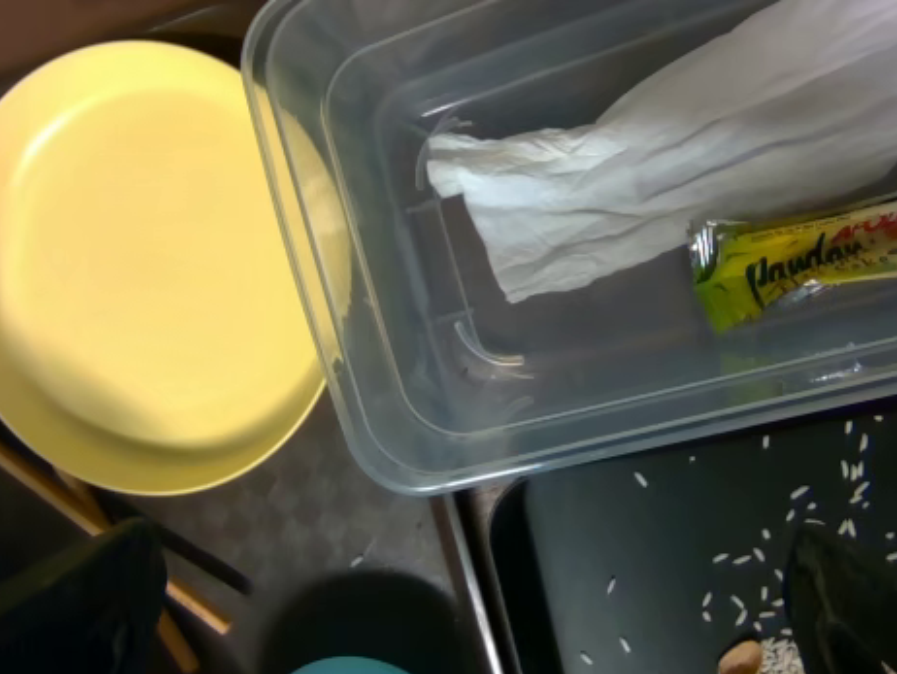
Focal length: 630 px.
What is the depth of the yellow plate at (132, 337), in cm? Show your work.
Real span ≈ 18.4 cm
Opposite edges: (56, 61), (176, 491)
Span in the image = √((176 − 56)² + (491 − 61)²) = 446 px
Depth = focal length × real span ÷ span in the image = 630 × 18.4 ÷ 446 = 26.0 cm
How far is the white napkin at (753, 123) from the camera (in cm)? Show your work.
Real span ≈ 6.4 cm
Opposite edges: (721, 38), (788, 212)
Span in the image = √((788 − 721)² + (212 − 38)²) = 186 px
Depth = focal length × real span ÷ span in the image = 630 × 6.4 ÷ 186 = 21.7 cm
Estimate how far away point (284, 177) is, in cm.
16.3
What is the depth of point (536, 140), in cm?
22.4
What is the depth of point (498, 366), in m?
0.254
